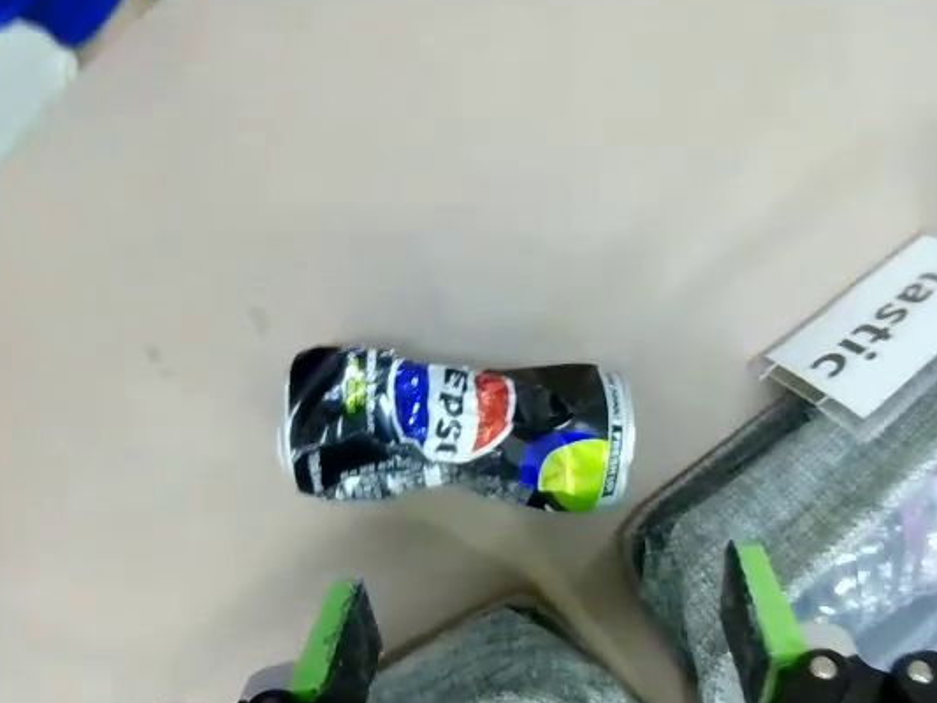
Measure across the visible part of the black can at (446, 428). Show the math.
Real size ≈ 12.5 cm
Endpoints: (284, 420), (633, 438)
Apparent size = sqrt((633 - 284)^2 + (438 - 420)^2) = 349 px
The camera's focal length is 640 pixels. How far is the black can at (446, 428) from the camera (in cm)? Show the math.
Distance from the camera = focal length * real size / apparent size = 640 * 12.5 / 349 = 22.9 cm
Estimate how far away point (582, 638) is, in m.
0.28
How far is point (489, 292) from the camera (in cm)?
27.1
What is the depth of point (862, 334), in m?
0.22
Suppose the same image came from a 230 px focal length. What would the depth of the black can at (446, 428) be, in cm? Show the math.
Distance from the camera = focal length * real size / apparent size = 230 * 12.5 / 349 = 8.2 cm
